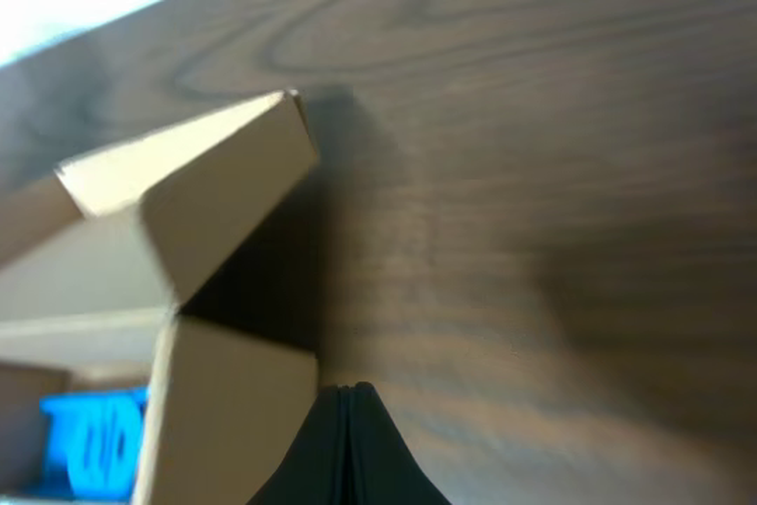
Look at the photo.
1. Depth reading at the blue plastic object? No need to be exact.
9 inches
